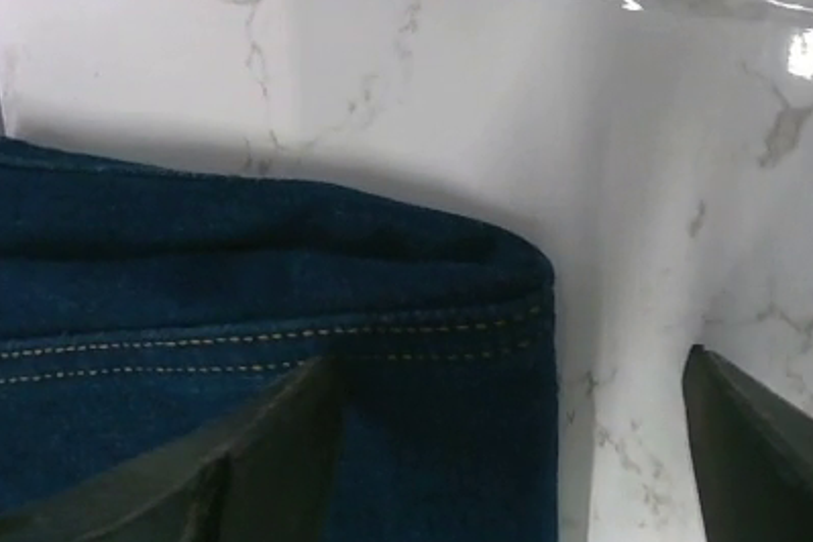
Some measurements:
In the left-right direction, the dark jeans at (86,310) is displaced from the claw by 9.1cm left.
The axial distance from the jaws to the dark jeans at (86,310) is 2.2cm.
